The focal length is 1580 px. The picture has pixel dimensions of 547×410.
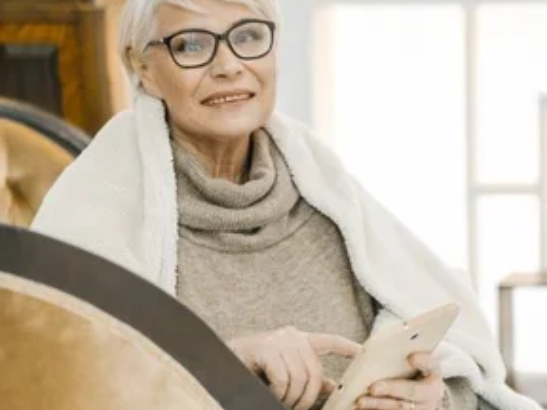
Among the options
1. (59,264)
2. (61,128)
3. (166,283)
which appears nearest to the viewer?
(59,264)

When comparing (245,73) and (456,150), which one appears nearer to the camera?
(245,73)

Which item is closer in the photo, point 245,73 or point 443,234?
point 245,73

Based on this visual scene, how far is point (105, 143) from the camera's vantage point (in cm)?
201

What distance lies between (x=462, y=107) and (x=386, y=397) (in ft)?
5.70

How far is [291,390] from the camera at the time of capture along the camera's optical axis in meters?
1.79

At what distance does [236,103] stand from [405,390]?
44cm

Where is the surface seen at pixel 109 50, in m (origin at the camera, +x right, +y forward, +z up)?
(-0.32, 3.08, 0.30)

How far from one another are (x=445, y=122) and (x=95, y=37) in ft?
2.83

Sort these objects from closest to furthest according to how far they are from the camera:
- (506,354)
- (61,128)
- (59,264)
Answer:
1. (59,264)
2. (61,128)
3. (506,354)

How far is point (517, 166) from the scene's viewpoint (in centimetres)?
345

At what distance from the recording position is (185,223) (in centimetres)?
196

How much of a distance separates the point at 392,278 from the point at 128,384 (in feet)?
2.19

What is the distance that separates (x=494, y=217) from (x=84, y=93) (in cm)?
98

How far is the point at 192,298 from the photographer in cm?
194

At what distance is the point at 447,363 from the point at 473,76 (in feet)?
5.07

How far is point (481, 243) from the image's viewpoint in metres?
3.49

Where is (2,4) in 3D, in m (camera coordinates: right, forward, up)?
(-0.53, 3.08, 0.39)

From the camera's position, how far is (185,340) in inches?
59.2

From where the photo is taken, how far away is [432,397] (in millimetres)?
1865

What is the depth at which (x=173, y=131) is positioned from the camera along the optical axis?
204 cm

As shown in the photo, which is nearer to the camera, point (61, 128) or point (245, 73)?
point (245, 73)

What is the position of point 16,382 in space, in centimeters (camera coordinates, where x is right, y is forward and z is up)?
(-24, 148, -17)
